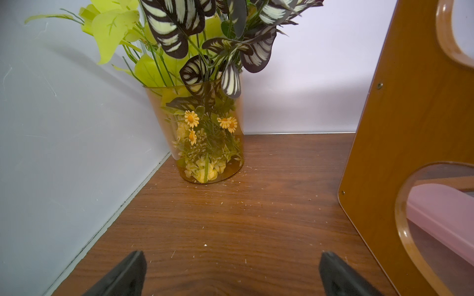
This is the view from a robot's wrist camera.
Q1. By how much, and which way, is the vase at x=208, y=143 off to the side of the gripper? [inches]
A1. 1.9 inches to the left

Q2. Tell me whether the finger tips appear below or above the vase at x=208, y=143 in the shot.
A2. below

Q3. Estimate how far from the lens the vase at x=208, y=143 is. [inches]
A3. ~11.2 inches

